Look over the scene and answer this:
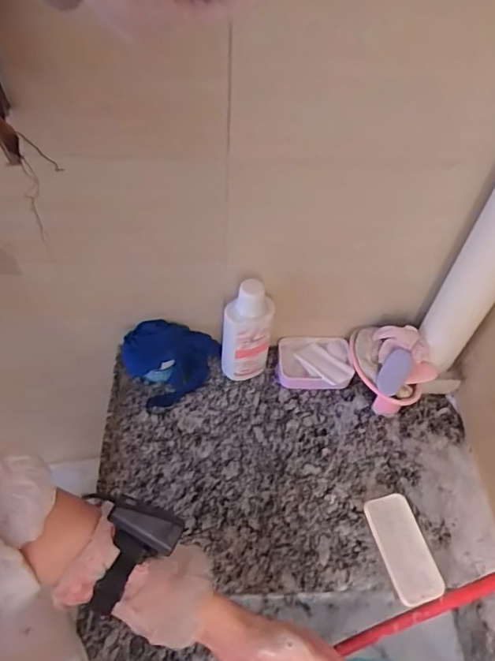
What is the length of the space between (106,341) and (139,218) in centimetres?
30.0

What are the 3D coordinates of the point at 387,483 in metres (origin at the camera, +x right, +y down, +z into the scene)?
(0.220, 0.240, 0.781)

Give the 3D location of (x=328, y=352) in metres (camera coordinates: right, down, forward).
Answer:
(0.145, 0.040, 0.893)

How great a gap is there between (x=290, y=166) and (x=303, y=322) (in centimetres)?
30.4

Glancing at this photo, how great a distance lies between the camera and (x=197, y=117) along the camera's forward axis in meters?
0.53

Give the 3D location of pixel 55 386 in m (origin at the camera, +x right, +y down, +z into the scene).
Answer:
(-0.375, 0.108, 0.969)

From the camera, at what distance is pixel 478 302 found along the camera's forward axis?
2.361ft

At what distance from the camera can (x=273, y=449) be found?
804 mm

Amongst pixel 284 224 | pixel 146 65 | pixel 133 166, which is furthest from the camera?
pixel 284 224

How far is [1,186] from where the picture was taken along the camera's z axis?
0.61 metres

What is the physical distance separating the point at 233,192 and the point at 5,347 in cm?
52.6

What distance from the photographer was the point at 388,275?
0.76 m

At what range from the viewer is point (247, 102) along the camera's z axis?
526 mm

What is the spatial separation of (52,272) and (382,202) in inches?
18.95

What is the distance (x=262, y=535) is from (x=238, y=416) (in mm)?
193

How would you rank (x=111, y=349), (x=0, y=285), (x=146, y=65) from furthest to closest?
1. (x=111, y=349)
2. (x=0, y=285)
3. (x=146, y=65)

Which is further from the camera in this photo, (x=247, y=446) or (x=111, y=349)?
(x=111, y=349)

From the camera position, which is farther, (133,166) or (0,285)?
(0,285)

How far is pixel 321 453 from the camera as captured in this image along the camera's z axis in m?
0.81

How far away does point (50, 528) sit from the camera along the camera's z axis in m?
0.47

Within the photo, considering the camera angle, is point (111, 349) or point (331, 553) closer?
point (331, 553)

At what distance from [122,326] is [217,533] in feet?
1.21

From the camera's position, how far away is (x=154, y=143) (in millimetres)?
563
